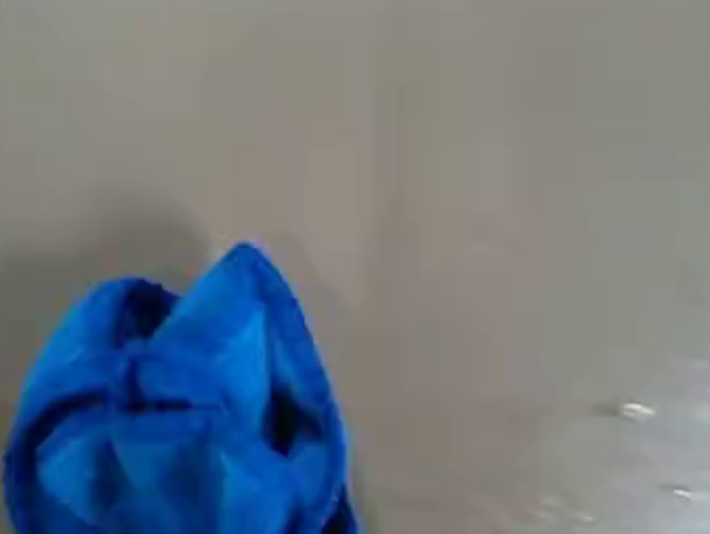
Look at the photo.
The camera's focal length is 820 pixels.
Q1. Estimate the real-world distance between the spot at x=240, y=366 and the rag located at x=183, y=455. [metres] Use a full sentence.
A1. A string stretched from the spot at x=240, y=366 to the rag located at x=183, y=455 would measure 0.021 metres.

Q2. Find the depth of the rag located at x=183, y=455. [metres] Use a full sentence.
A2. From the lens, the rag located at x=183, y=455 is about 0.134 metres away.

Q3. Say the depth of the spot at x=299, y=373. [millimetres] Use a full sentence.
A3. The camera sees the spot at x=299, y=373 at a depth of 157 millimetres.

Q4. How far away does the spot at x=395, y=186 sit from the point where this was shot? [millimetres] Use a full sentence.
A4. Measured from the camera, the spot at x=395, y=186 is 181 millimetres away.

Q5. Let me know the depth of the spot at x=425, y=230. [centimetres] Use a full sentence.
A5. Measured from the camera, the spot at x=425, y=230 is 18.3 centimetres away.

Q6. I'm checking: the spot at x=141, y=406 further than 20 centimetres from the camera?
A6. no

